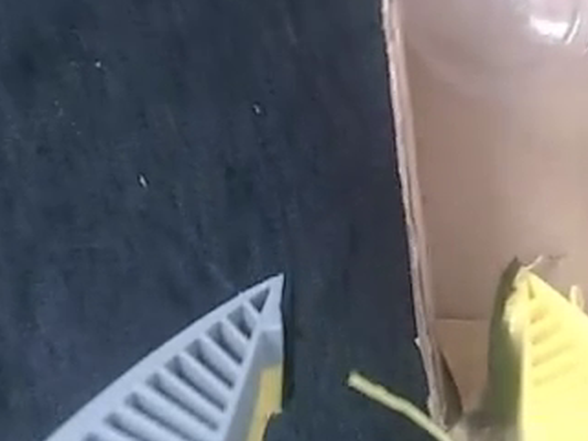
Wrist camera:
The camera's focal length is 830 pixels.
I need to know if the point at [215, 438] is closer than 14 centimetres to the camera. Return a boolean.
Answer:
true
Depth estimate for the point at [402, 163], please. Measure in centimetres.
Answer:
about 15.8 centimetres
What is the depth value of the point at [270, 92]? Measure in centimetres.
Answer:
about 16.1 centimetres
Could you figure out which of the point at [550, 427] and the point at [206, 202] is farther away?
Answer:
the point at [206, 202]
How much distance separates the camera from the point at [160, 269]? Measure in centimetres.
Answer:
about 16.6 centimetres
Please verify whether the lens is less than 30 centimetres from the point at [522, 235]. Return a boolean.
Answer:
true
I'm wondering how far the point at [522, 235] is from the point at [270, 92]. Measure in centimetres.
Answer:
about 5.7 centimetres
